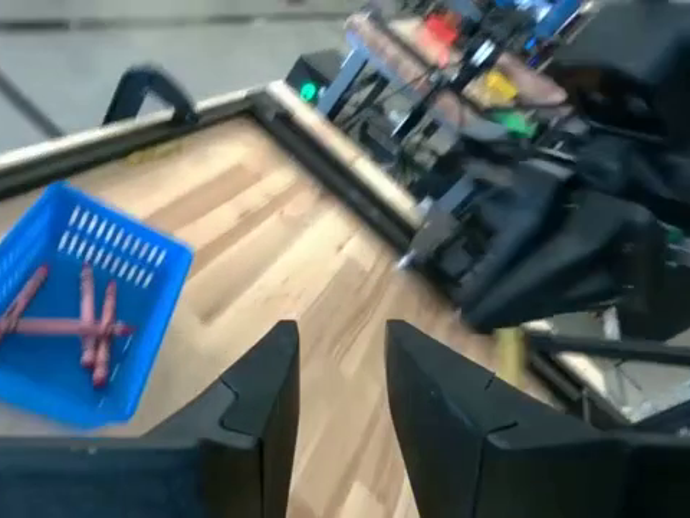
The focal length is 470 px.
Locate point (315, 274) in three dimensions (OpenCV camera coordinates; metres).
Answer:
(-0.035, 0.017, 0.538)

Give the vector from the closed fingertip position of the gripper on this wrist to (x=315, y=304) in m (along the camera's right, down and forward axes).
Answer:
(-0.033, 0.029, 0.395)

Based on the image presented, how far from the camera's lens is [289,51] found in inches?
139.93

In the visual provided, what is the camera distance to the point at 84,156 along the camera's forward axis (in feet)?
1.34

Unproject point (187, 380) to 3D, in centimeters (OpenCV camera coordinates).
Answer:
(-12.3, 9.5, 35.2)

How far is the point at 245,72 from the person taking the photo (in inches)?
112.12

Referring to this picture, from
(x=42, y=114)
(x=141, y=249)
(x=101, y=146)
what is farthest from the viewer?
(x=42, y=114)

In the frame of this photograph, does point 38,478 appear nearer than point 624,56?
Yes

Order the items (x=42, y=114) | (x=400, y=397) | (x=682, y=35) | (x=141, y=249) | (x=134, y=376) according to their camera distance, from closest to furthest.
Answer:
1. (x=400, y=397)
2. (x=682, y=35)
3. (x=134, y=376)
4. (x=141, y=249)
5. (x=42, y=114)

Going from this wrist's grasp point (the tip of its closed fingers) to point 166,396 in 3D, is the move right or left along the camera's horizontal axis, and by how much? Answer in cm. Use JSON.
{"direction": "left", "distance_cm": 13.3}

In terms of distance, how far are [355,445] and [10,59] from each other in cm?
204.6

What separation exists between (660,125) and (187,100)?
46.5 cm

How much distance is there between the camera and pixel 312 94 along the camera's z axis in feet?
7.17

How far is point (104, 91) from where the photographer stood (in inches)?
74.97

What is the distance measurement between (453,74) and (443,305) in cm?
128.7

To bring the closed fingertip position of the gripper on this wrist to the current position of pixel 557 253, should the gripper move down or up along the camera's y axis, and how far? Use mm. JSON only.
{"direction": "up", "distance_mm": 22}

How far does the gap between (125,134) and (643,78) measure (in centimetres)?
44.4

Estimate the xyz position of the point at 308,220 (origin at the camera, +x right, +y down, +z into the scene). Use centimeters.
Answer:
(-4.8, -4.9, 59.5)

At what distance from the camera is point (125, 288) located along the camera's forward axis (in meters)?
0.36

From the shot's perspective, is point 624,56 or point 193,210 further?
point 193,210

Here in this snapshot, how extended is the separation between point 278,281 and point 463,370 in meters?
0.42

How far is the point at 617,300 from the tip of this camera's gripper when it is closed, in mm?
168

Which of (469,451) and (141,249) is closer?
(469,451)

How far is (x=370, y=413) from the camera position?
1.479 feet

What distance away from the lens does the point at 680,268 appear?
0.22m

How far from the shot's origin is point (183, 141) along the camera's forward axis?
0.54 meters

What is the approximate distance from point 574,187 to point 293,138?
503mm
